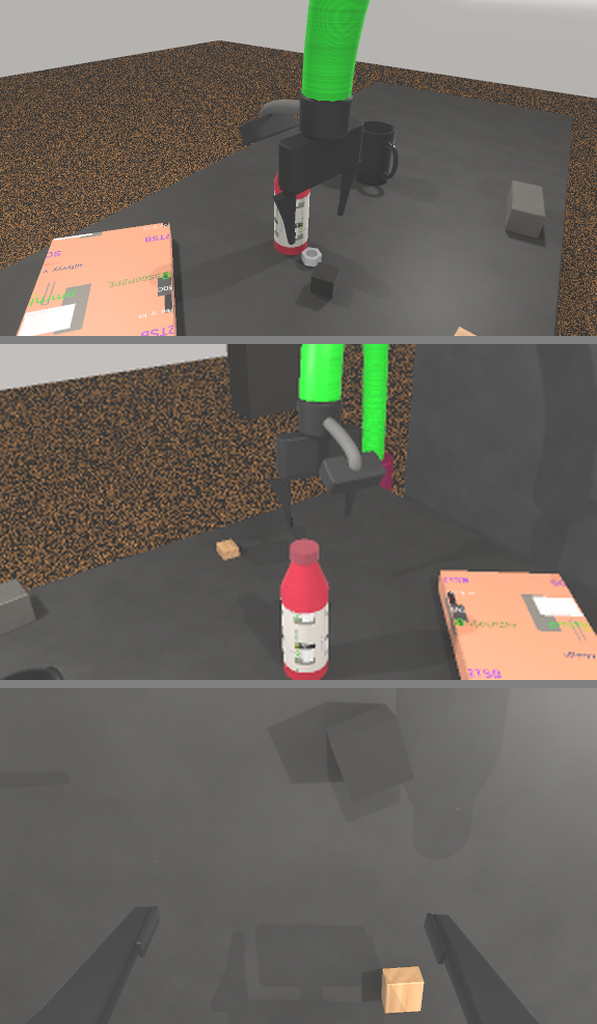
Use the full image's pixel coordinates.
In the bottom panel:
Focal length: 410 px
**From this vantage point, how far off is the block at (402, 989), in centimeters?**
Its depth is about 28.8 cm.

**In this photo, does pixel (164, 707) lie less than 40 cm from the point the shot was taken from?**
yep

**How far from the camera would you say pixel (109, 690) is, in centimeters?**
I'd say 19.7 cm.

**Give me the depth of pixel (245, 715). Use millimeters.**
204 mm from the camera.

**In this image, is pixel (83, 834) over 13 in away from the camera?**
nope

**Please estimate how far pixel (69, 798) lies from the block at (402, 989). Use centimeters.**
Straight line: 24.4 cm.

